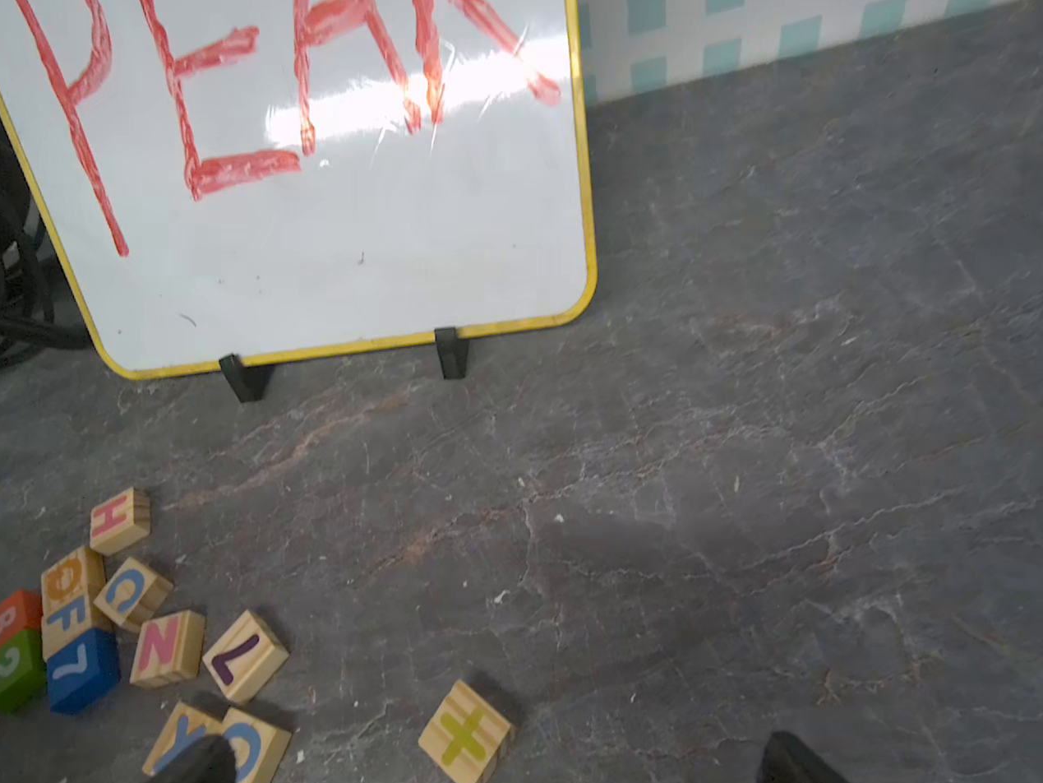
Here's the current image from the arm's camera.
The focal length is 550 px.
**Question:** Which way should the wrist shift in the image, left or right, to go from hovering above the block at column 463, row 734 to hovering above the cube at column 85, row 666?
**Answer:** left

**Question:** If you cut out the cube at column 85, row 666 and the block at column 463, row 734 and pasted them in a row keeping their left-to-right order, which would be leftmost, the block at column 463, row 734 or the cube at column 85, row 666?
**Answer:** the cube

